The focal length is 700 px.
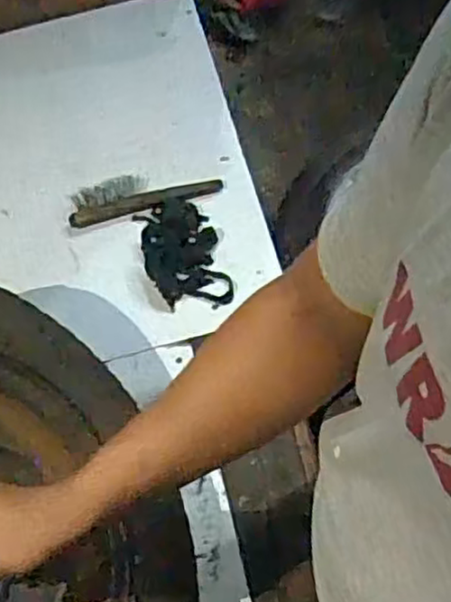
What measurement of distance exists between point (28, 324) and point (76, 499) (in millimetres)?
250

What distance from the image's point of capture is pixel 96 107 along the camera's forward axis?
107.8cm

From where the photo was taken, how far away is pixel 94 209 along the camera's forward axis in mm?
926

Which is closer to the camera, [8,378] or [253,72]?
[8,378]

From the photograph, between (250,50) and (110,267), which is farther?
(250,50)

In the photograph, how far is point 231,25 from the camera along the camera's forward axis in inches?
72.93

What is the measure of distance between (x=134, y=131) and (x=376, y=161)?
758 mm

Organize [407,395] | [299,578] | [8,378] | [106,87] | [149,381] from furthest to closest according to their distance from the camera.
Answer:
[106,87] > [149,381] > [299,578] > [8,378] > [407,395]

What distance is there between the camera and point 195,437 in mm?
453

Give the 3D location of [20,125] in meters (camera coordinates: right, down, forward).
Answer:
(-0.311, -0.265, 1.076)

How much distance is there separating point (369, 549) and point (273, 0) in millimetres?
1729

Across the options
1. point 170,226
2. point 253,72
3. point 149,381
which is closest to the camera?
point 149,381

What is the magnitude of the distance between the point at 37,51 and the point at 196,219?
0.39m

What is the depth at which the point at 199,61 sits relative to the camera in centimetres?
108.2

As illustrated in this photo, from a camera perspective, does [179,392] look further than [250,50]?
No

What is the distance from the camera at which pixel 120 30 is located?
3.601ft

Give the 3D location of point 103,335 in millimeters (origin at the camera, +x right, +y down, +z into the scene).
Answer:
(-150, 42, 855)

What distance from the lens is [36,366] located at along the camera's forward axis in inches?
25.72

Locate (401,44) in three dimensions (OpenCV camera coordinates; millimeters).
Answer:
(421, -609, 1692)

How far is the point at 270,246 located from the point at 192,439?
49.5 centimetres

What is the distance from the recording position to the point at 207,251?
0.90m

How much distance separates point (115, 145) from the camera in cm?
107.4

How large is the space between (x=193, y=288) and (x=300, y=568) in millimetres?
360
